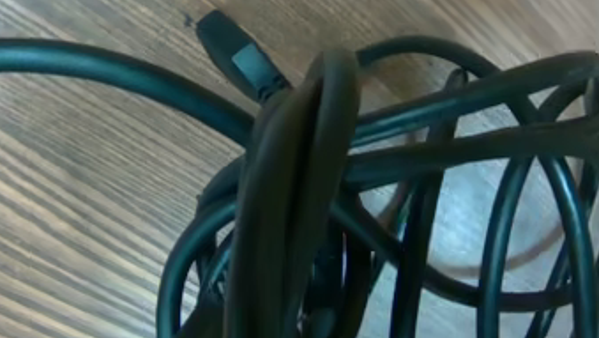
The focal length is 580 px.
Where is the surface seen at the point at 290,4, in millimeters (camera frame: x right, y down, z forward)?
(-3, -55, 191)

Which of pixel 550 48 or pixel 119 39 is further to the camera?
pixel 550 48

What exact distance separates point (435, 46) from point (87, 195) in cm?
13.5

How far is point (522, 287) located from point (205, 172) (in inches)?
6.36

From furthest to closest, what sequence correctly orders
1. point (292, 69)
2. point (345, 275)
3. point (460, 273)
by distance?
1. point (460, 273)
2. point (292, 69)
3. point (345, 275)

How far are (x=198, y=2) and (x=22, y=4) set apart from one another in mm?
54

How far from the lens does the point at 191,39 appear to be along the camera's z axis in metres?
0.186

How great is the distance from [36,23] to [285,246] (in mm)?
140

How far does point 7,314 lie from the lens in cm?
20.7

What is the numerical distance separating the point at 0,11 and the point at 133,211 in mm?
80

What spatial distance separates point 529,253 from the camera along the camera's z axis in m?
0.267

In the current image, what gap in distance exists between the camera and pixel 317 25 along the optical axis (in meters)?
0.197

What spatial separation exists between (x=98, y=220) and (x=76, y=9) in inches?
2.93

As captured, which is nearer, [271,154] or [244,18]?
[271,154]

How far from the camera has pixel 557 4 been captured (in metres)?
0.220

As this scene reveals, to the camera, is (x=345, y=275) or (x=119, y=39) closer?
(x=345, y=275)

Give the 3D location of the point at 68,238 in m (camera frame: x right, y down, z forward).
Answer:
(-0.083, 0.025, 0.201)

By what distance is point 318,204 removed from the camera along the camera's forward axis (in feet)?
0.243

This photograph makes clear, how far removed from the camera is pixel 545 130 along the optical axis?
0.130 metres

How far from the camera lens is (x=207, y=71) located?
0.631 ft

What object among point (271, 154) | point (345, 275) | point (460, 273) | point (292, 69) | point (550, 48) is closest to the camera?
point (271, 154)

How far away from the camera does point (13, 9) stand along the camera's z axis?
0.548 ft

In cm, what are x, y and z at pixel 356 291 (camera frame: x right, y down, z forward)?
(1.2, 2.7, 12.8)
